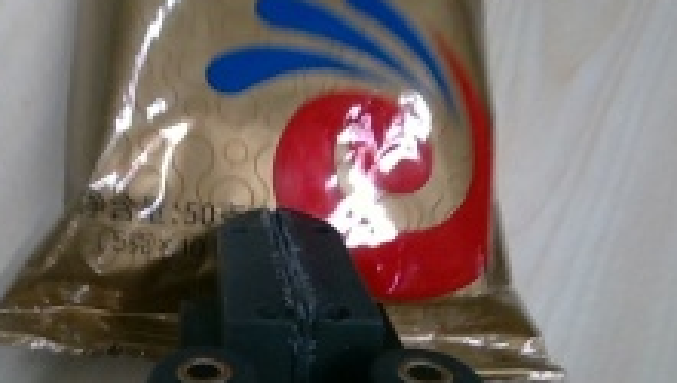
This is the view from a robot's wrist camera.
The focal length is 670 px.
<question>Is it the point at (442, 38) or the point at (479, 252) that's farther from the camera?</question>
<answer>The point at (442, 38).</answer>
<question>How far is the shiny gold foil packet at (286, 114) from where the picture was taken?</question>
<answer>About 0.112 meters.</answer>
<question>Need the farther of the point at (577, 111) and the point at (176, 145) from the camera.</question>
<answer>The point at (577, 111).</answer>
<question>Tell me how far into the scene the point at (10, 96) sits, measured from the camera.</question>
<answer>About 0.126 meters.</answer>
